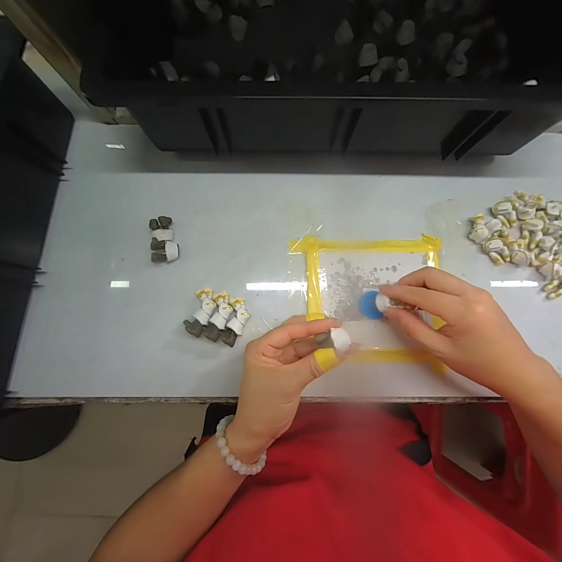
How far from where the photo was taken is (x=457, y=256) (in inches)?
11.41

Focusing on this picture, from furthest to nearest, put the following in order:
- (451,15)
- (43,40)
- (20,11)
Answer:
(451,15) > (43,40) > (20,11)

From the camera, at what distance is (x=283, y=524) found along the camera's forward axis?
7.83 inches

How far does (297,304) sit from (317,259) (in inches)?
2.20

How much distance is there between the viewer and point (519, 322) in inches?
10.99

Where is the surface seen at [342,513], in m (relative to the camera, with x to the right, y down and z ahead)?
(0.049, 0.185, 0.200)

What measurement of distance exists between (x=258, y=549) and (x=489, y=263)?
0.351 meters

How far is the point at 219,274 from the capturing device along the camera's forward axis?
0.946 feet

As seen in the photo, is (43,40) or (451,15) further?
(451,15)

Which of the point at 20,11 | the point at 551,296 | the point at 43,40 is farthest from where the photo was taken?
the point at 551,296

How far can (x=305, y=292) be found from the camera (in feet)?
0.922

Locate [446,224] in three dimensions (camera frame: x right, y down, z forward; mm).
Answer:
(195, -67, 297)

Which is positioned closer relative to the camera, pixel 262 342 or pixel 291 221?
pixel 262 342

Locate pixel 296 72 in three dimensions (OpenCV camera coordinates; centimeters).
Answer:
(1.7, -23.3, 28.1)

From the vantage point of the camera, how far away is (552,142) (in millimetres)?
315

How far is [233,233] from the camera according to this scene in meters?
0.300

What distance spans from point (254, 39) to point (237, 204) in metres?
0.201

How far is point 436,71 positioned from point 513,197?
0.170 m

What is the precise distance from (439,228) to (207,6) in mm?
372

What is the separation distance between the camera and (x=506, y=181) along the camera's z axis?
31.1cm

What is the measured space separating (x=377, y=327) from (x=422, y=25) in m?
0.364

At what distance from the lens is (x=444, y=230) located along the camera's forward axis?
296 mm

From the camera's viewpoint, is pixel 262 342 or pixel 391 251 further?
pixel 391 251
